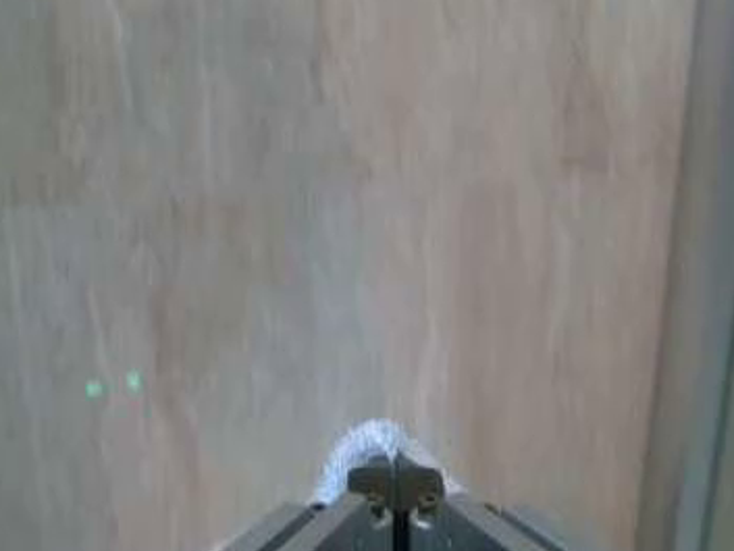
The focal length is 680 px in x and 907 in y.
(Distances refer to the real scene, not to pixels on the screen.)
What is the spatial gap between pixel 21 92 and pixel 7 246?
0.072m

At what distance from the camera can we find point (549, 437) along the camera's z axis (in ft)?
1.654

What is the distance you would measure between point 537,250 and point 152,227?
0.833 feet

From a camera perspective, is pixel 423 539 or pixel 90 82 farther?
pixel 90 82

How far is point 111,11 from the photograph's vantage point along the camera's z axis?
0.378 metres

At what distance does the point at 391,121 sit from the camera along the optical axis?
16.61 inches

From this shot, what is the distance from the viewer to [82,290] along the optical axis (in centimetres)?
41.6

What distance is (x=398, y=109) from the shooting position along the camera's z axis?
421 mm

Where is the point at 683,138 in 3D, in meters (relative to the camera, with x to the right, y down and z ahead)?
(0.213, -0.070, 0.456)

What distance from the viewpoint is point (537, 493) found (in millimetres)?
514

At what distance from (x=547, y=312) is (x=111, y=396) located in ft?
0.984

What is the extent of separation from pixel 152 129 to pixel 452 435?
259 mm

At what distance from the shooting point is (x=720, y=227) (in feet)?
1.446

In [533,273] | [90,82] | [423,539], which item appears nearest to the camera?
[423,539]

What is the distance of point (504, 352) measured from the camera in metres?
0.478

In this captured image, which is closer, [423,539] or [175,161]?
[423,539]

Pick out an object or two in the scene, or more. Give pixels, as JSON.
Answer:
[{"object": "towel", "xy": [373, 439]}]

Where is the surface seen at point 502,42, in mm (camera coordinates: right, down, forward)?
(84, -109, 421)
